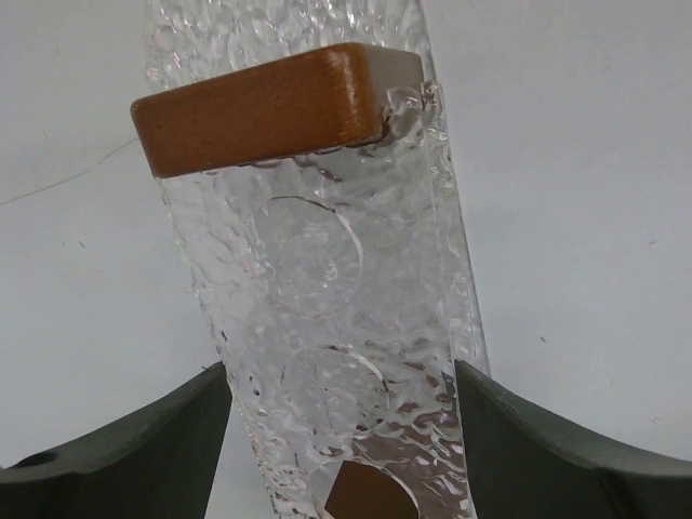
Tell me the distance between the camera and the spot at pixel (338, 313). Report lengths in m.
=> Approximately 0.125m.
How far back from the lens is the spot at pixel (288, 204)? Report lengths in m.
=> Approximately 0.117m.
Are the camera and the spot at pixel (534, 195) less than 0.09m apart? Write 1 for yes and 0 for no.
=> 0
